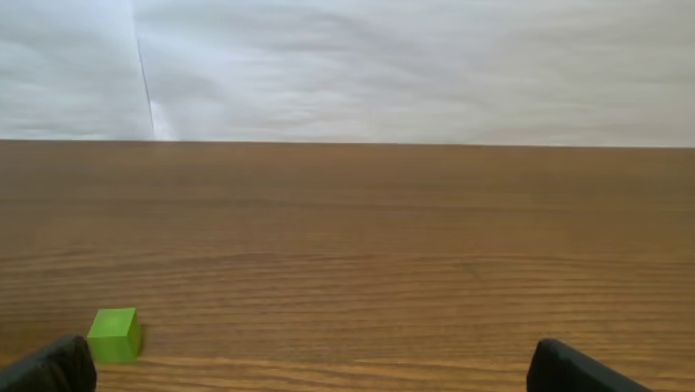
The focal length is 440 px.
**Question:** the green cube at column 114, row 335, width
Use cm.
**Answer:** 3.5 cm

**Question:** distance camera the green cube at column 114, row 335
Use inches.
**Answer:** 11.6 in

